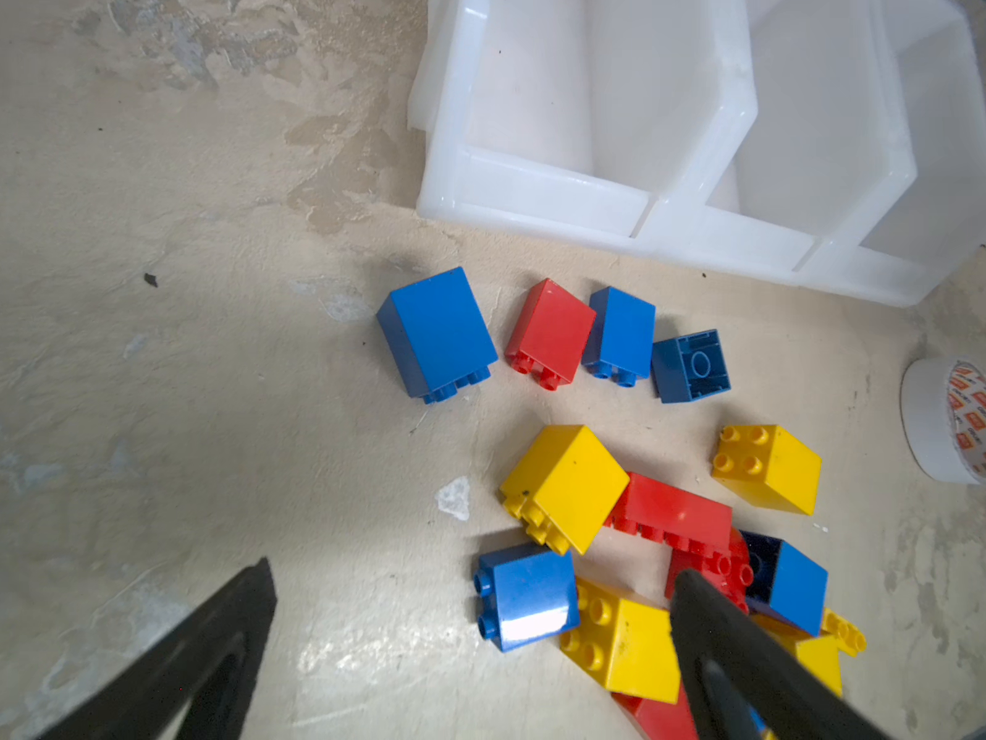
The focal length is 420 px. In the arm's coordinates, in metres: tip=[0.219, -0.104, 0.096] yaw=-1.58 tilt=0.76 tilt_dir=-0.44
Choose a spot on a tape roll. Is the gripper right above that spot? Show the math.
Tape roll: pixel (953, 420)
Spot straight below the gripper: (393, 533)
Error right in the picture ≈ 0.401 m
Error up in the picture ≈ 0.049 m
Picture right, in the arm's axes = (cos(yaw), sin(yaw)) = (cos(-1.58), sin(-1.58)) = (-0.009, -1.000)
Picture up, in the arm's axes = (-sin(yaw), cos(yaw)) = (1.000, -0.009)
Move = error right × picture right + error up × picture up = 0.401 × (-0.009, -1.000) + 0.049 × (1.000, -0.009) = (0.045, -0.401) m
New position = tip + move = (0.219, -0.104) + (0.045, -0.401) = (0.264, -0.505) m
Distance to move = √(0.045² + (-0.401)²) = 0.404 m
Lined up (within 0.02 m)? 0.404 ≥ 0.02, so no
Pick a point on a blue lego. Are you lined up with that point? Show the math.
Blue lego: pixel (526, 596)
Spot straight below the gripper: (393, 533)
Error right in the picture ≈ 0.053 m
Error up in the picture ≈ -0.025 m
Picture right, in the arm's axes = (cos(yaw), sin(yaw)) = (cos(-1.58), sin(-1.58)) = (-0.009, -1.000)
Picture up, in the arm's axes = (-sin(yaw), cos(yaw)) = (1.000, -0.009)
Move = error right × picture right + error up × picture up = 0.053 × (-0.009, -1.000) + (-0.025) × (1.000, -0.009) = (-0.025, -0.053) m
New position = tip + move = (0.219, -0.104) + (-0.025, -0.053) = (0.194, -0.157) m
Distance to move = √((-0.025)² + (-0.053)²) = 0.059 m
Lined up (within 0.02 m)? 0.059 ≥ 0.02, so no
